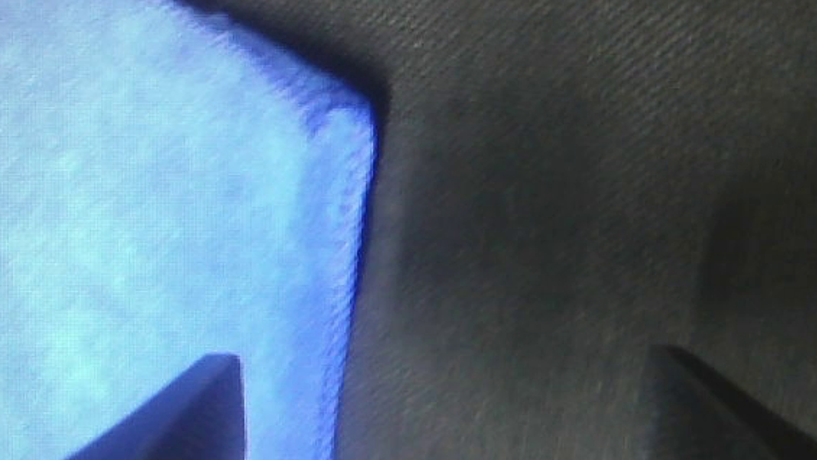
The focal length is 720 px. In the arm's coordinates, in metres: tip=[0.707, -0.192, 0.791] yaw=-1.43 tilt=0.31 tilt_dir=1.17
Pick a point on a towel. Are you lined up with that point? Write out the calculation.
Towel: pixel (171, 171)
Going straight down, the gripper lands at: (476, 333)
Offset right in the image ~ -0.070 m
Offset up in the image ~ 0.031 m
Image right, in the arm's axes = (cos(yaw), sin(yaw)) = (cos(-1.43), sin(-1.43)) = (0.140, -0.990)
Image up, in the arm's axes = (-sin(yaw), cos(yaw)) = (0.990, 0.140)
Move = offset right * image right + offset up * image up = -0.070 * (0.140, -0.990) + 0.031 * (0.990, 0.140) = (0.021, 0.074) m
New position = tip + move = (0.707, -0.192) + (0.021, 0.074) = (0.728, -0.118) m
Distance to move = sqrt(0.021**2 + 0.074**2) = 0.077 m
Lined up (within 0.02 m)? 0.077 >= 0.02, so no
